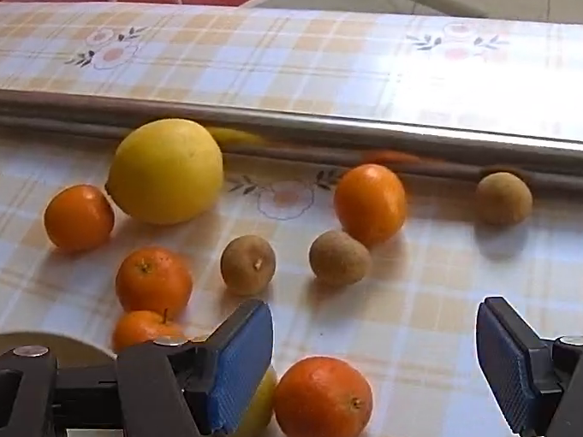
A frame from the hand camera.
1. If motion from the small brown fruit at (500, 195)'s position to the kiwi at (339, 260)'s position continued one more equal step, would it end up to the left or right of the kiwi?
Left.
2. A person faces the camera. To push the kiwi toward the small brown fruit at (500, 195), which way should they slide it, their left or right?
Left.
